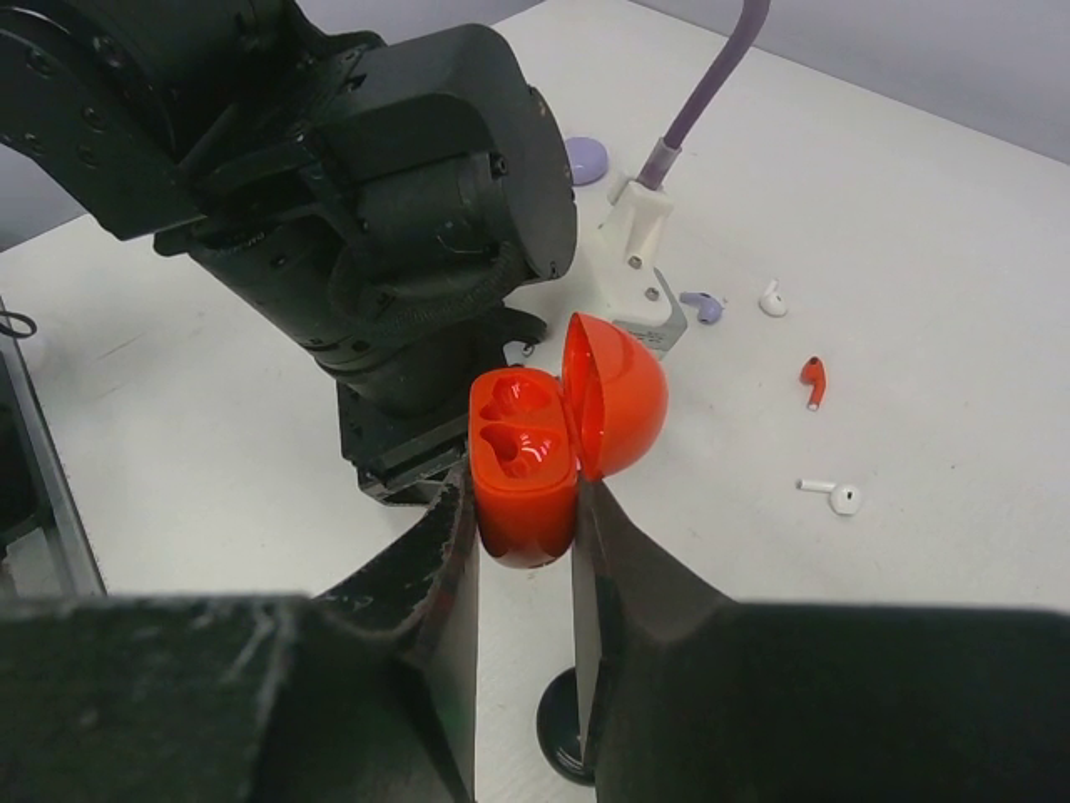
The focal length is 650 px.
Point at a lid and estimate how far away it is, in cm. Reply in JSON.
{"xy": [611, 377], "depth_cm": 12.2}
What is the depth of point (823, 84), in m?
0.59
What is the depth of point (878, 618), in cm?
3.3
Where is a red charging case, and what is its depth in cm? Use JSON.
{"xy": [540, 430], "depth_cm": 13.1}
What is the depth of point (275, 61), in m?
0.20
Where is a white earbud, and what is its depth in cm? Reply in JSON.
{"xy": [845, 497], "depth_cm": 33.8}
